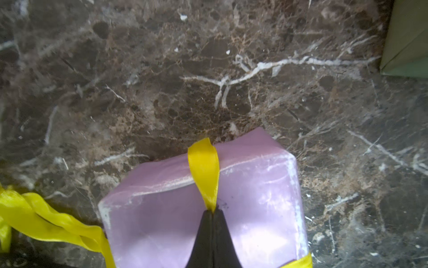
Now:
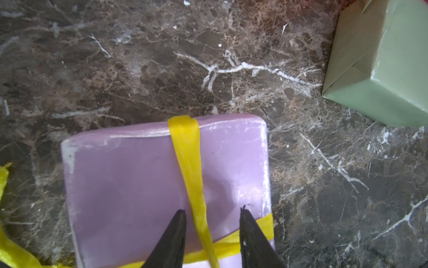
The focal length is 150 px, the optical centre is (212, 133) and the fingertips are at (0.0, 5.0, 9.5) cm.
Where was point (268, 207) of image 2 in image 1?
[304, 249]
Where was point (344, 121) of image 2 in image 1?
[423, 98]
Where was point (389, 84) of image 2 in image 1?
out of view
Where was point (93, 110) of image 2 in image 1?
[122, 152]
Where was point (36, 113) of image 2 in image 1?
[84, 164]
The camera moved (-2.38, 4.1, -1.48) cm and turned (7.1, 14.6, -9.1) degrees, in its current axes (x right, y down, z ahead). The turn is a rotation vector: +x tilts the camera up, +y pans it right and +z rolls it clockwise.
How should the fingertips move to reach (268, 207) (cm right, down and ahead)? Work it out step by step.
In image 1: (304, 249)
Lens distortion: small
Corrected for the turn = (304, 249) rotated by (-7.1, -14.6, 9.1) degrees = (245, 278)
Parallax in y = 278 − 207 = 71 px
Pixels from centre = 278 − 133 = 145 px
Depth = (focal length × move down − pixels from centre × move ahead) / parallax = (150 × 4.1 − 145 × (-1.48)) / 71 = (615 − (-214.6)) / 71 = 829.6 / 71 = 11.7 cm
Right of the camera ≈ 4.4 cm
Down from the camera ≈ 5.4 cm
Offset = (right, down, depth) − fingertips = (4.4, 5.4, 11.7) − (0.0, 5.0, 9.5) = (4.4, 0.4, 2.2) cm
Between the fingers? no
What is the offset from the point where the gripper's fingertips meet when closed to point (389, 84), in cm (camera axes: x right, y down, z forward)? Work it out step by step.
In image 1: out of view, so can't triangulate
Estimated depth ≈ 17.8 cm
Right of the camera ≈ 21.2 cm
Down from the camera ≈ -5.5 cm
Offset = (right, down, depth) − fingertips = (21.2, -5.5, 17.8) − (0.0, 5.0, 9.5) = (21.2, -10.5, 8.3) cm
Between the fingers? no
